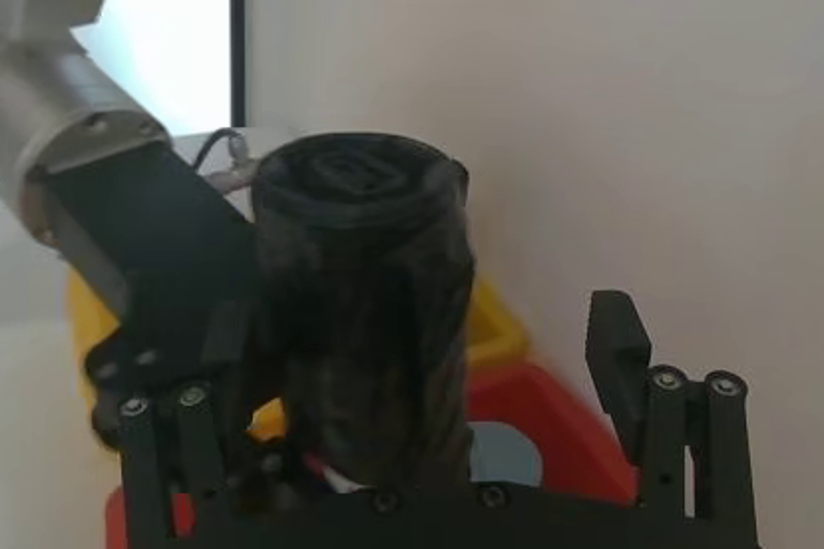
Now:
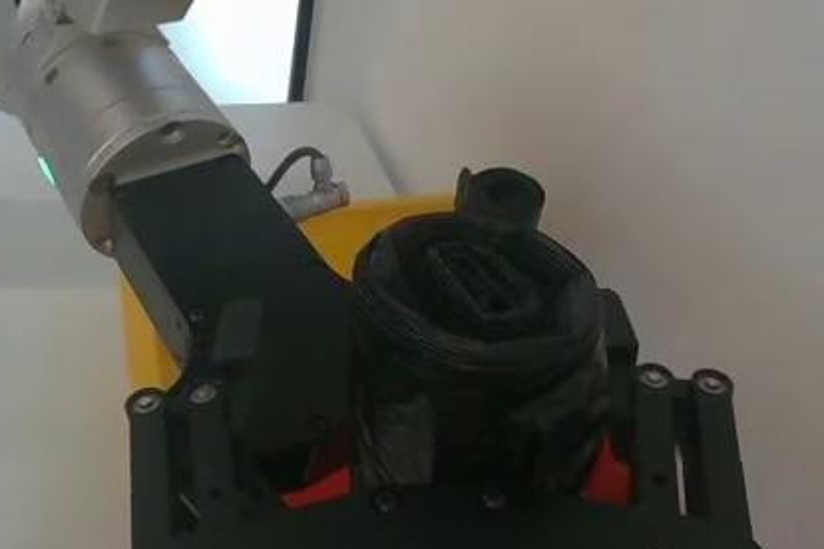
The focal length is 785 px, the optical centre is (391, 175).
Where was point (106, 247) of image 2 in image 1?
[47, 237]
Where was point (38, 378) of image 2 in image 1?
[5, 411]
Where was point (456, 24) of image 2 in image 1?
[377, 28]
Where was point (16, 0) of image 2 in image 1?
out of view
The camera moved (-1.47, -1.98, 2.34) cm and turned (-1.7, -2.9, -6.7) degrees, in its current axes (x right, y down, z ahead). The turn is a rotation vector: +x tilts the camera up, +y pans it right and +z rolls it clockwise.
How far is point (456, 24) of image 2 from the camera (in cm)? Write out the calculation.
Same point in image 1: (377, 28)
Lens distortion: small
Corrected for the turn = (377, 28) rotated by (1.7, 2.9, 6.7) degrees = (435, 5)
Parallax in x = 435 - 456 = -21 px
Pixels from centre = 435 - 391 = 44 px
Depth = (focal length · move right - pixels from centre · move ahead) / parallax = (785 · (-1.47) - 44 · 2.34) / (-21) = (-1153.95 - 102.96) / (-21) = -1256.91 / (-21) = 59.9 cm
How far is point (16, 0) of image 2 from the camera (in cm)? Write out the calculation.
Same point in image 1: out of view, so can't triangulate
Depth by eye ≈ 26.1 cm
